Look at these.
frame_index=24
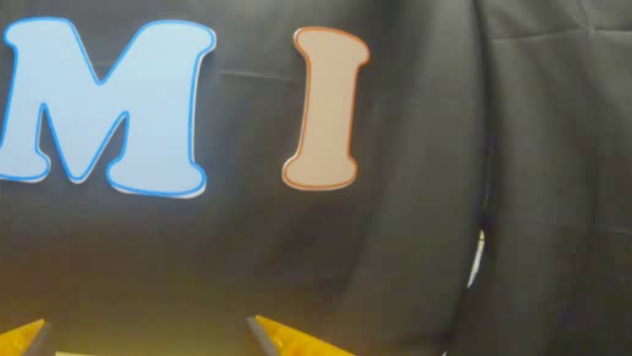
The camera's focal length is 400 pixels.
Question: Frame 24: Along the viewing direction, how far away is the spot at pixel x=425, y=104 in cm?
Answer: 73.4 centimetres.

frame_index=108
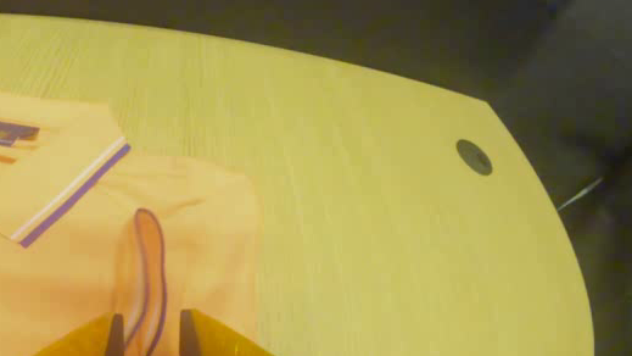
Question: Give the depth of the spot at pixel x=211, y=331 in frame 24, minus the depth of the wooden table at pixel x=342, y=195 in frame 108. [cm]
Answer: 33.7 centimetres.

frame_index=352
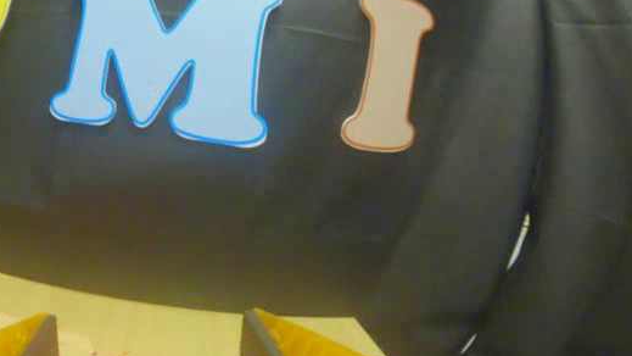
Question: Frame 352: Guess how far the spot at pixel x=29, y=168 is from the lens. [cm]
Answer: 50.0 centimetres.

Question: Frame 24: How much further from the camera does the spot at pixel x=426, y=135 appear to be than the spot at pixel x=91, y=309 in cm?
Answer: 21.7 centimetres.

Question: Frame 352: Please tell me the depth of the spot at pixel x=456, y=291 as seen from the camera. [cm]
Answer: 74.4 centimetres.

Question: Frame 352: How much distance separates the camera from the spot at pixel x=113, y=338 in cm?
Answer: 49.5 centimetres.

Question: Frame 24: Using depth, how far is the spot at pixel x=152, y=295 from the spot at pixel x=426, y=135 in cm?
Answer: 58.9 centimetres.

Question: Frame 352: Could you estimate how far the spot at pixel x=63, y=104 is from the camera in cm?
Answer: 50.0 centimetres.

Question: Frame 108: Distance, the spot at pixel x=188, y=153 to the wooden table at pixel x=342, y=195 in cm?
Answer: 11.9 centimetres.

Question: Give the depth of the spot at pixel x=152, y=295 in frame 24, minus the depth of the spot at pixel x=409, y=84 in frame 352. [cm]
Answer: -9.5 centimetres.

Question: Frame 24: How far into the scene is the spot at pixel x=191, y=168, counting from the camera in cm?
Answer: 55.8 centimetres.

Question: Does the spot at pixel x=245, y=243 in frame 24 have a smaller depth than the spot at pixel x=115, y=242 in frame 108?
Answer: Nope.

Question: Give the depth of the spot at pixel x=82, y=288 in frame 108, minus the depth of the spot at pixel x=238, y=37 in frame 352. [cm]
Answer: -40.4 centimetres.

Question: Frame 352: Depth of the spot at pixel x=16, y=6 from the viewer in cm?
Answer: 44.9 centimetres.

